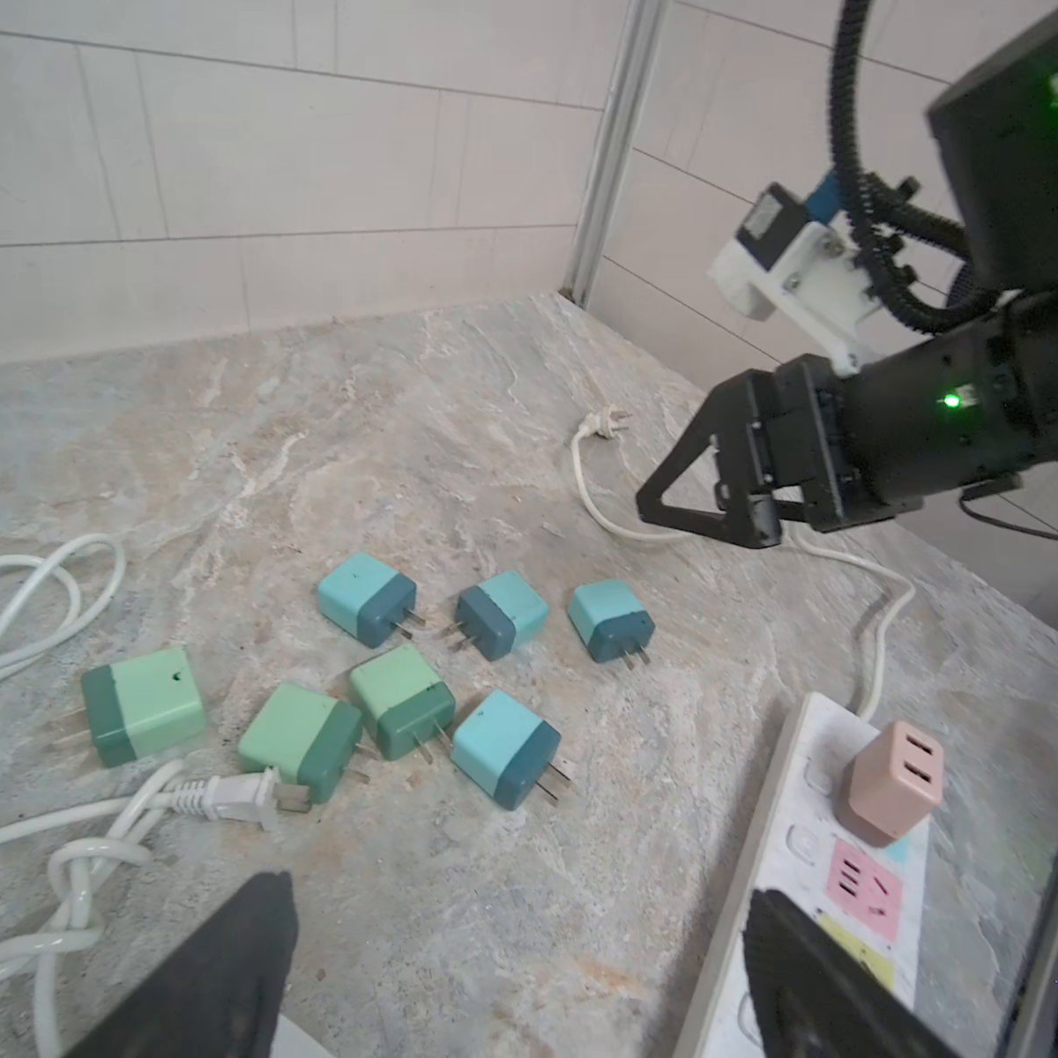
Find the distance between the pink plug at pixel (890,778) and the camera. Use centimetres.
Estimated at 28.1 centimetres.

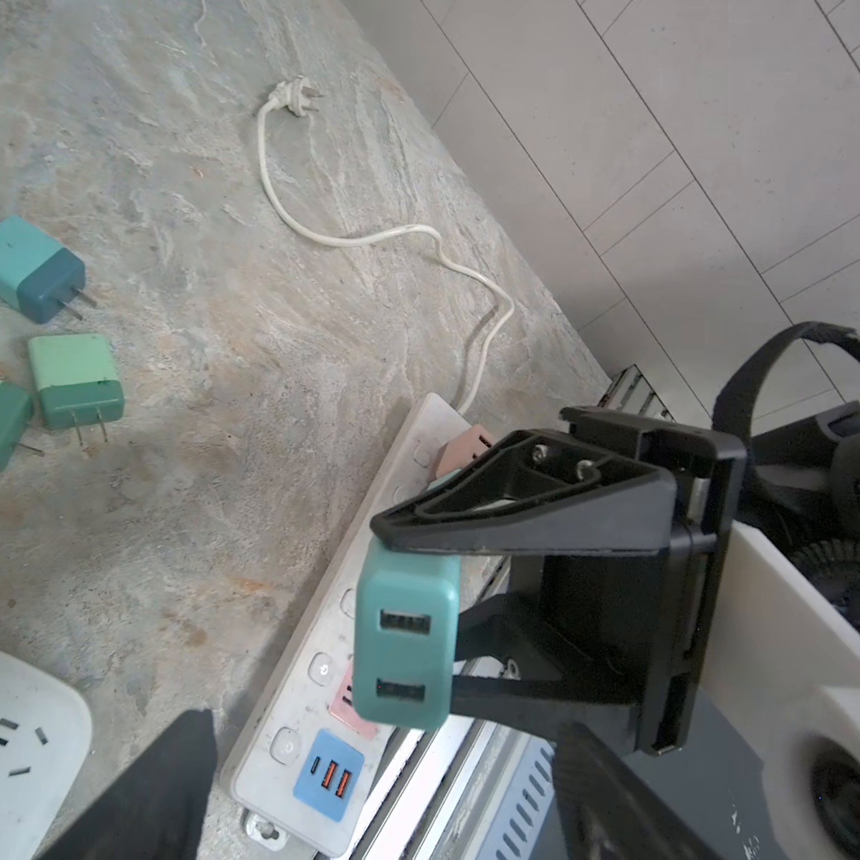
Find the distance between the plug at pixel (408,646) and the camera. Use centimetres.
Estimated at 12.1 centimetres.

